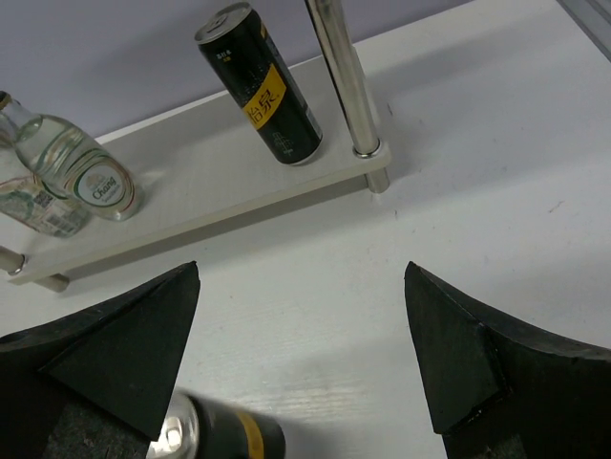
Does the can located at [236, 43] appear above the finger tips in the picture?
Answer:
Yes.
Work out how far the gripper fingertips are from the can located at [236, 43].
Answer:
~8.8 inches.
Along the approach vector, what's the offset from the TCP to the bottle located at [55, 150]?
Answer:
~8.0 inches.
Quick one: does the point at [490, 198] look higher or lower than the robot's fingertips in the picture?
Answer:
Higher.
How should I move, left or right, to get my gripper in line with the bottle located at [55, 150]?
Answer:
Left.
